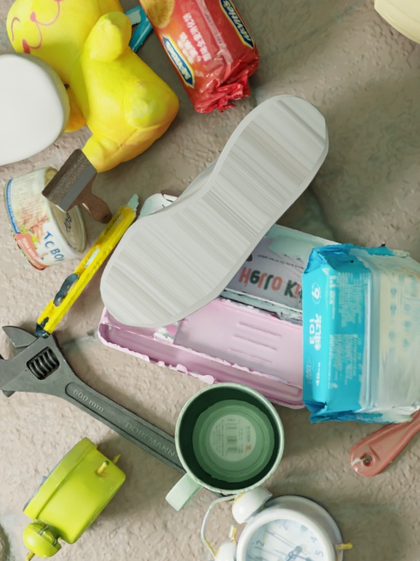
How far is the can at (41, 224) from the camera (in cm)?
67.1
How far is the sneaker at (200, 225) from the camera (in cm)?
63.4
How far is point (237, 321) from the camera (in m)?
0.646
